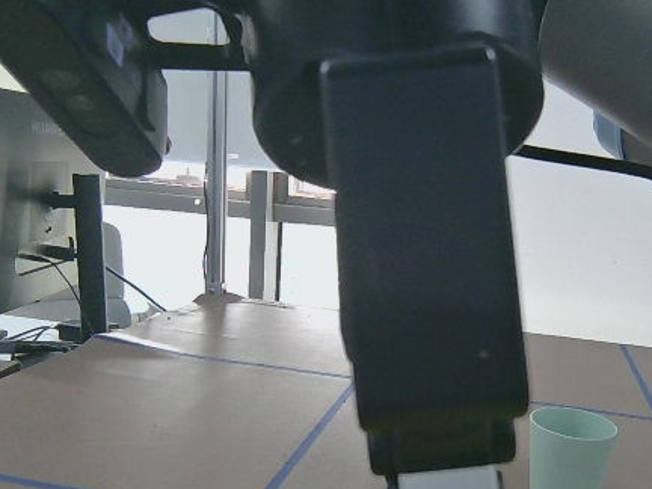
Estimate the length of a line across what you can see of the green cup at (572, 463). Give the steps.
Actual span ≈ 6.6 cm
Endpoints: (530, 463), (607, 463)
Span in pixels = 607 - 530 = 77 px
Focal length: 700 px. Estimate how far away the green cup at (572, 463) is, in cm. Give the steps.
Distance from the camera = focal length * actual span / span in pixels = 700 * 6.6 / 77 = 60.0 cm
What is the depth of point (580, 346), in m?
1.243
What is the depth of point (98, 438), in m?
0.711
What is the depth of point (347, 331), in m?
0.100
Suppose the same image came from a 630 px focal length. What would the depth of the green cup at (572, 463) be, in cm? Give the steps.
Distance from the camera = focal length * actual span / span in pixels = 630 * 6.6 / 77 = 54.0 cm
